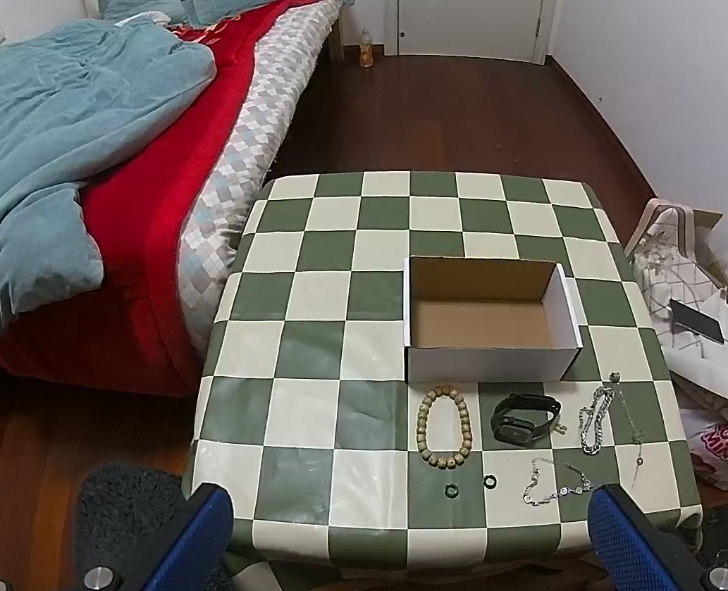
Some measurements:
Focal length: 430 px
- camera-to-point (50, 220) distance: 53.5 cm
- camera depth of point (118, 79): 79.8 cm
- point (260, 232) observed depth: 64.2 cm
- distant one of point (118, 310), point (673, 444): Point (118, 310)
- point (368, 327) distance from lens: 51.6 cm
